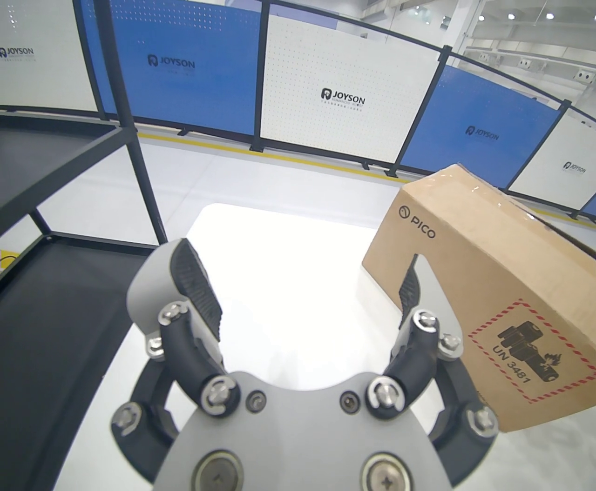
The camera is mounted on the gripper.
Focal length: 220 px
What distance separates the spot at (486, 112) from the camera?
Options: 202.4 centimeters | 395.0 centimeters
202.4 centimeters
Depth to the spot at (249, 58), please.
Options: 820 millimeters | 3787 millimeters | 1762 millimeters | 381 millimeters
1762 millimeters
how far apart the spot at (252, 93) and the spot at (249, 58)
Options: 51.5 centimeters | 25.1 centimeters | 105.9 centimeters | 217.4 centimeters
25.1 centimeters
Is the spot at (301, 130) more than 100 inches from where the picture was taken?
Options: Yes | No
No
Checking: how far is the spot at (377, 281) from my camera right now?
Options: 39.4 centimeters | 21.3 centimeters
39.4 centimeters
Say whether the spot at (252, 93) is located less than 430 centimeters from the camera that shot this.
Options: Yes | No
Yes
